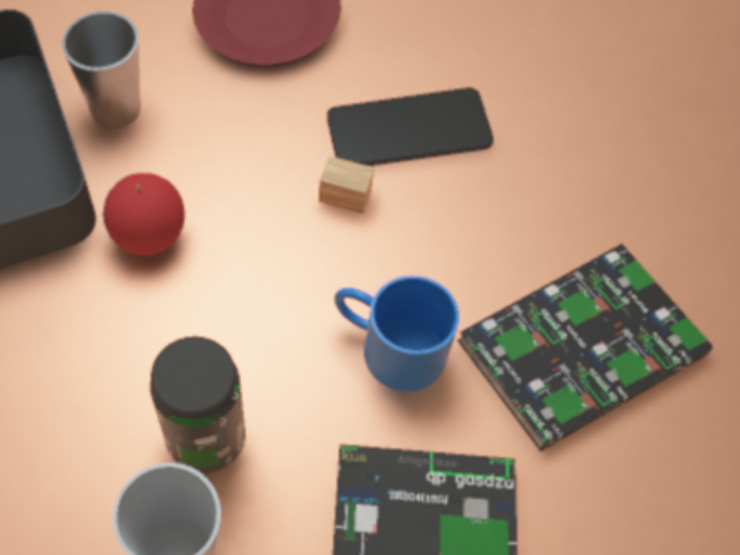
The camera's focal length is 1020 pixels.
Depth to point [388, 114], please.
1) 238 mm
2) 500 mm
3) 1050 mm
3
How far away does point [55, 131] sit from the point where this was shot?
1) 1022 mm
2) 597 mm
1
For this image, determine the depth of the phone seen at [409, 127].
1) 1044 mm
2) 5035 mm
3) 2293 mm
1
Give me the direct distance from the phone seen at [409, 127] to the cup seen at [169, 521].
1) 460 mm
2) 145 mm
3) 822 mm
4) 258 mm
1
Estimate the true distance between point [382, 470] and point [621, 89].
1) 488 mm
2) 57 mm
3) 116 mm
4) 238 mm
1
